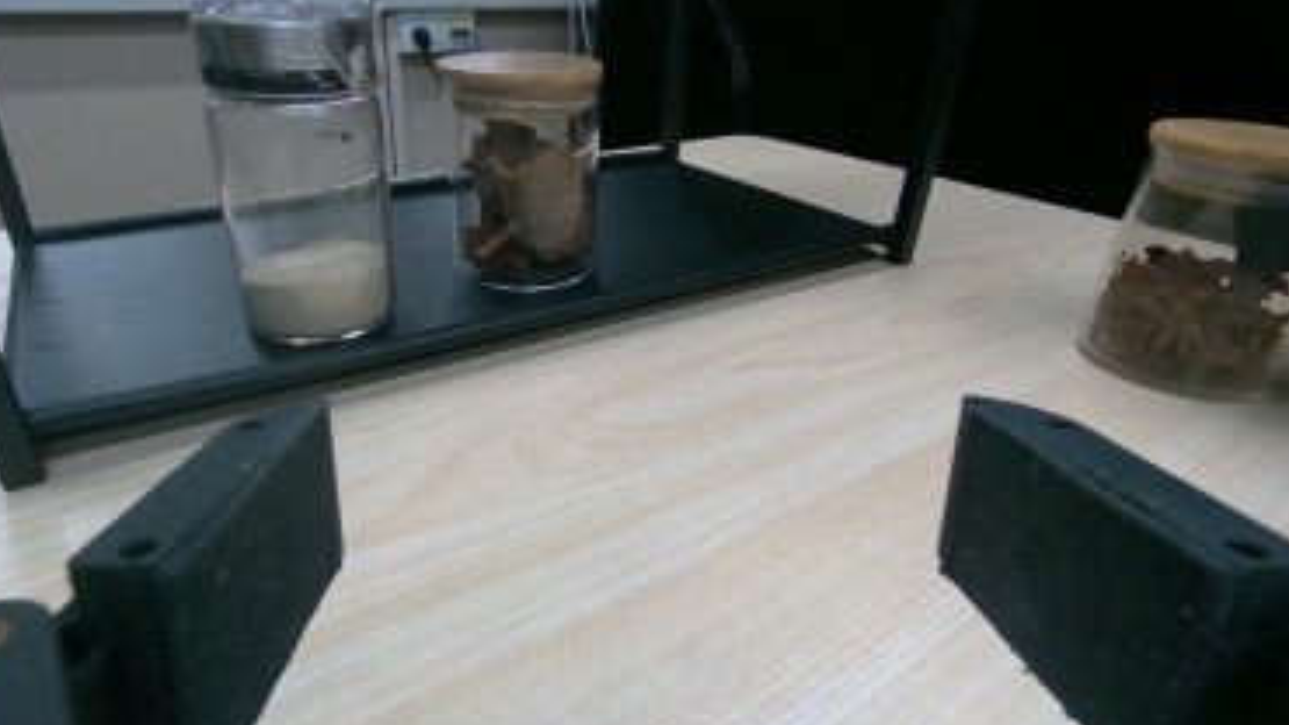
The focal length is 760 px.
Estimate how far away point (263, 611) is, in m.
0.08
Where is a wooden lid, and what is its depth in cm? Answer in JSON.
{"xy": [492, 74], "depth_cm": 28.1}
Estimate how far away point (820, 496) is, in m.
0.22
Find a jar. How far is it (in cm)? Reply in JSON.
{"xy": [1196, 322], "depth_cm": 26.6}
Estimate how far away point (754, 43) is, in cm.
138.8
